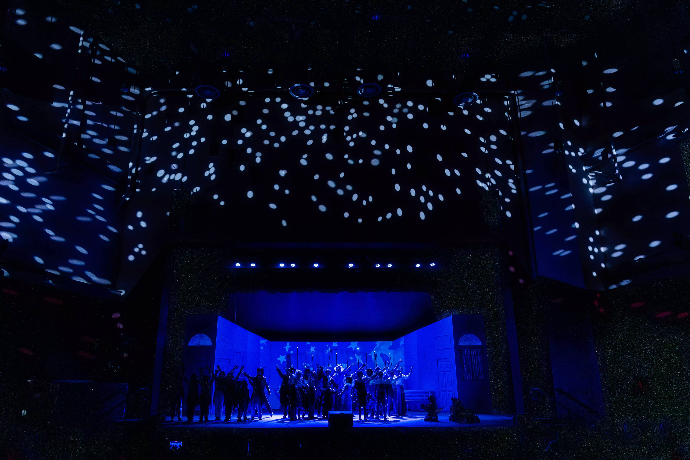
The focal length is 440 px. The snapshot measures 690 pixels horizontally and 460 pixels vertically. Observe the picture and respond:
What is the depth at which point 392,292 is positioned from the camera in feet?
35.8

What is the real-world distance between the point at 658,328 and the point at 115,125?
473 inches

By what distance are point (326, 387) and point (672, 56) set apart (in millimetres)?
9277

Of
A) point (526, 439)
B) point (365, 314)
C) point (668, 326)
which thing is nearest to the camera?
point (526, 439)

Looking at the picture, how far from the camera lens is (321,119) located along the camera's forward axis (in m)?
10.7

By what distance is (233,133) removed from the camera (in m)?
10.6

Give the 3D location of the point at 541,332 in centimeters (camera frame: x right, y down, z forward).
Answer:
(405, 211, 915)

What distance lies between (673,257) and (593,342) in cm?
210

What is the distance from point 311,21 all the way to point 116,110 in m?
5.07

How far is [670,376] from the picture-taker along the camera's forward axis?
25.5 feet

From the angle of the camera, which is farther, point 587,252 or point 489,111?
point 489,111

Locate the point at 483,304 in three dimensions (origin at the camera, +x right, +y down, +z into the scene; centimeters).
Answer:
(326, 176, 1044)

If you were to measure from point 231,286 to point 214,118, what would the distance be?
4092 mm

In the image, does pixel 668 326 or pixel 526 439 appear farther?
pixel 668 326

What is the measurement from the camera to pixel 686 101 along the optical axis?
25.7 feet

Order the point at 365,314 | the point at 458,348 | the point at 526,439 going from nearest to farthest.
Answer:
the point at 526,439 → the point at 458,348 → the point at 365,314

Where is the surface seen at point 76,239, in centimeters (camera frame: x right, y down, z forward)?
(-546, 19, 902)

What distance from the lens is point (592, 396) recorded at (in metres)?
8.36

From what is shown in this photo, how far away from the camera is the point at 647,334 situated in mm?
8148

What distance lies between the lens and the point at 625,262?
8.90 metres

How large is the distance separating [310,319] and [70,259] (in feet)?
18.9

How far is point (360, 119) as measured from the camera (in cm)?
1073

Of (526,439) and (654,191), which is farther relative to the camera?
(654,191)
